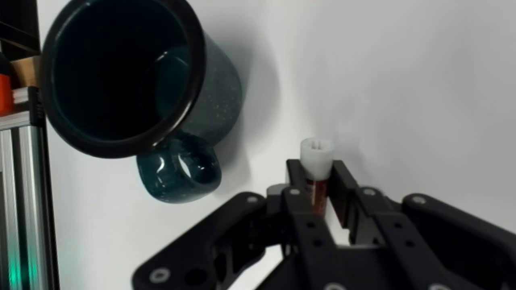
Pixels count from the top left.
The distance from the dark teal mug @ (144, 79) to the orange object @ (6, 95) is 14.4 cm.
